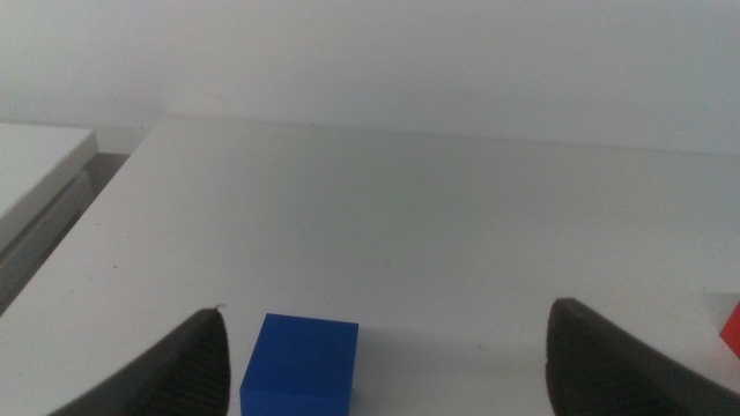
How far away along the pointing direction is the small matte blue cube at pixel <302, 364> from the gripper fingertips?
About 11.1 centimetres.
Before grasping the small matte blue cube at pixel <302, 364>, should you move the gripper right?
No.
